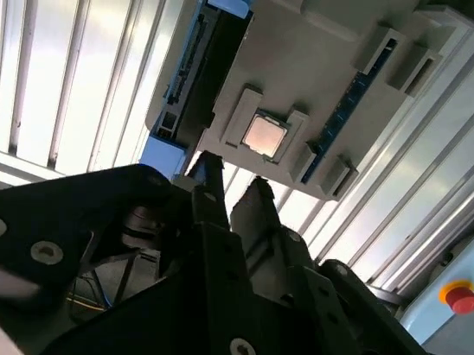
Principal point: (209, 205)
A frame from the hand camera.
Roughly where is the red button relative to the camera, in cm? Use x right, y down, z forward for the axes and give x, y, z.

(27.5, 10.4, 36.6)

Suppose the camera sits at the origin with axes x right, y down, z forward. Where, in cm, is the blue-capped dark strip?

(12.4, -9.8, 28.4)

